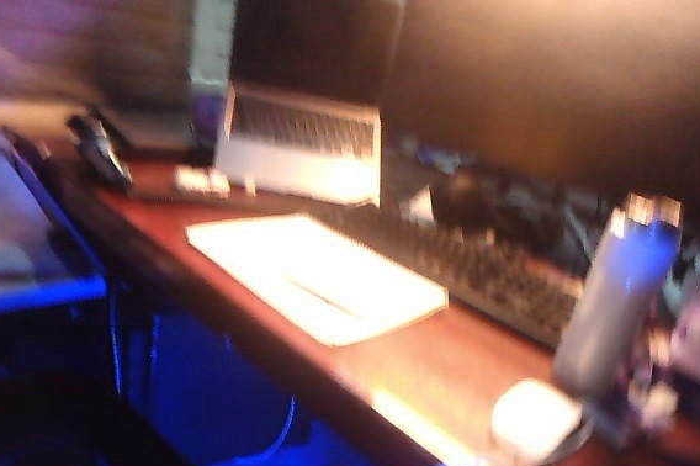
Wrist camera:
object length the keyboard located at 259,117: 0.265 m
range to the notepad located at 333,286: 0.701 m
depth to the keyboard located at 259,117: 1.041 m
